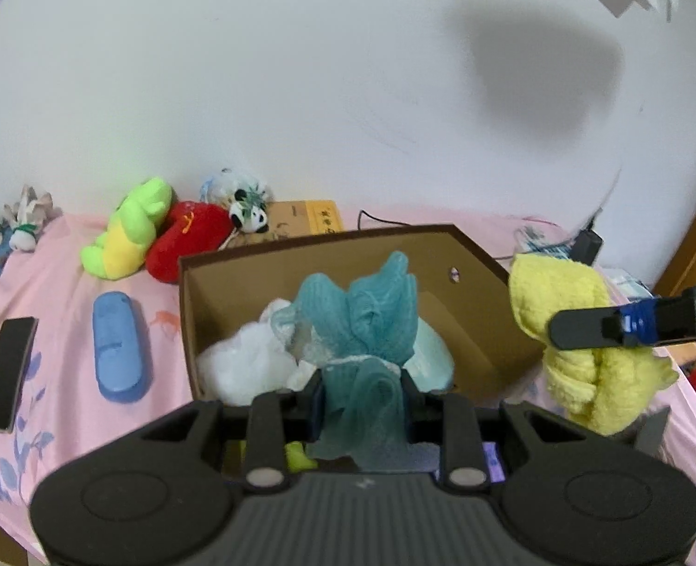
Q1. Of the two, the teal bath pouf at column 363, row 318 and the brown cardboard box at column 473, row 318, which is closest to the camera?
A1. teal bath pouf

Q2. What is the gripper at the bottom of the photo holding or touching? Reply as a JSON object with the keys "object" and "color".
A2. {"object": "mesh bath pouf", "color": "teal"}

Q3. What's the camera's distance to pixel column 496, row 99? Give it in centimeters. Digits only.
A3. 52.3

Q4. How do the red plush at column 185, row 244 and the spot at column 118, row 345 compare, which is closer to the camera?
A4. spot at column 118, row 345

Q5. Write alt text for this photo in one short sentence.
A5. A black gripper works over an open brown box on a pink floral cloth, with plush toys behind it.

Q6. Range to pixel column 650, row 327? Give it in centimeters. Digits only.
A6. 10.2

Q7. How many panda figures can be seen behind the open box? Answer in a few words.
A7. One panda

